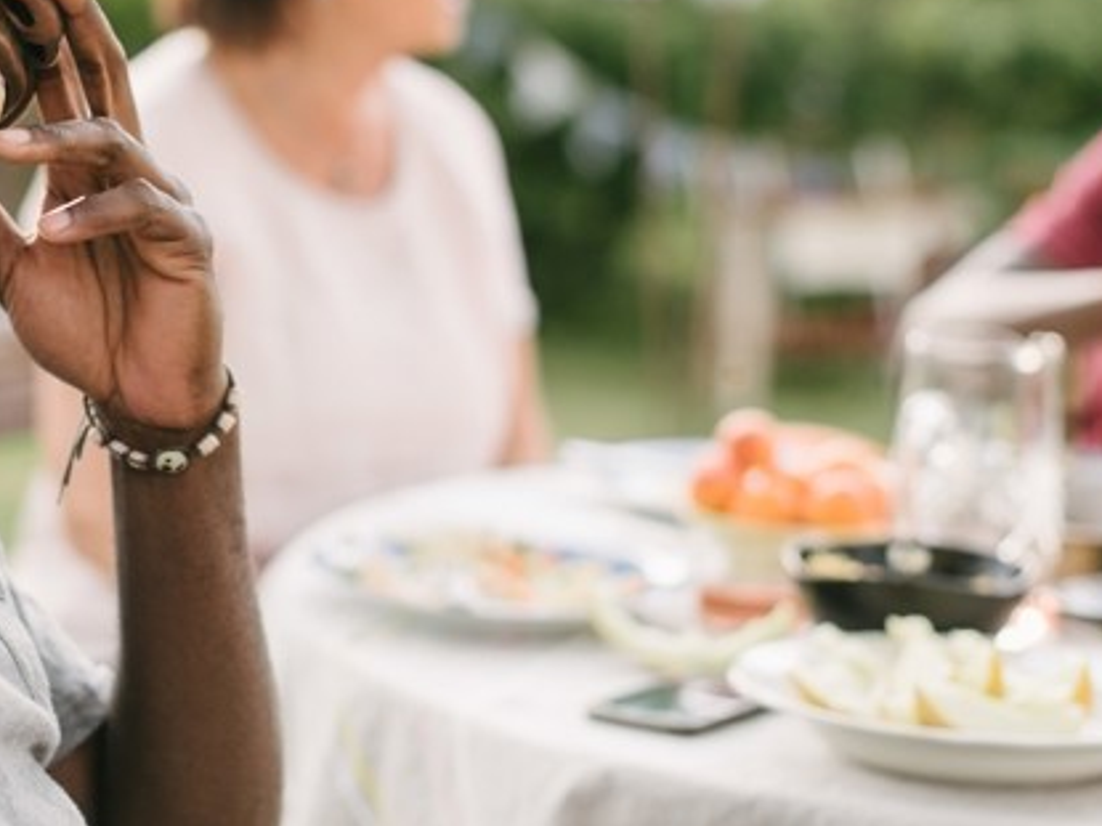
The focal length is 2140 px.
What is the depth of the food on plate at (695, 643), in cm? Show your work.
Endpoints: (592, 618), (800, 621)
Real span ≈ 19.9 cm
Span in the image = √((800 - 592)² + (621 - 618)²) = 208 px
Depth = focal length × real span / span in the image = 2140 × 19.9 / 208 = 204.7 cm
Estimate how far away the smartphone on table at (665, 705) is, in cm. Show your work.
Endpoints: (589, 709), (763, 708)
Real span ≈ 15.2 cm
Span in the image = √((763 - 589)² + (709 - 708)²) = 174 px
Depth = focal length × real span / span in the image = 2140 × 15.2 / 174 = 186.9 cm
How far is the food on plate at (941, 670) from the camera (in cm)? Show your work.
Endpoints: (790, 666), (1094, 699)
Real span ≈ 24.9 cm
Span in the image = √((1094 - 790)² + (699 - 666)²) = 306 px
Depth = focal length × real span / span in the image = 2140 × 24.9 / 306 = 174.1 cm
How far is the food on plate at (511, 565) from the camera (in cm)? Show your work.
Endpoints: (360, 562), (643, 583)
Real span ≈ 30.0 cm
Span in the image = √((643 - 360)² + (583 - 562)²) = 284 px
Depth = focal length × real span / span in the image = 2140 × 30.0 / 284 = 226.1 cm
